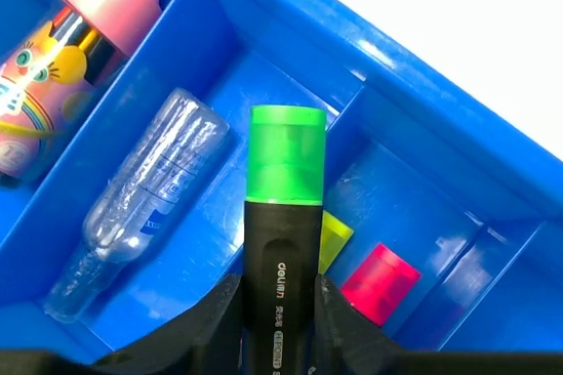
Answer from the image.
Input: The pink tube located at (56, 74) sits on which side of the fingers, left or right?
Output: Left.
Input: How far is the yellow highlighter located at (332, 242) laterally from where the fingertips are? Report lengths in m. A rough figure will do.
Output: 0.02 meters to the right.
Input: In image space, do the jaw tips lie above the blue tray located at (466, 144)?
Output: No.
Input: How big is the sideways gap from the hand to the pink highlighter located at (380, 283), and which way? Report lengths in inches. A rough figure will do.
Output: 2 inches to the right.
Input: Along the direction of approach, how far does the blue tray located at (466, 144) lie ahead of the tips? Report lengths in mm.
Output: 28 millimeters.
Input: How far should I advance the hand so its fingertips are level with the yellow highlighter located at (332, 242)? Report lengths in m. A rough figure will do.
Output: 0.04 meters.
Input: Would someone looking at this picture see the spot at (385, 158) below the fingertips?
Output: No.
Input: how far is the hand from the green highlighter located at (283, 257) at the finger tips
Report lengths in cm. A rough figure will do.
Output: 2 centimeters.
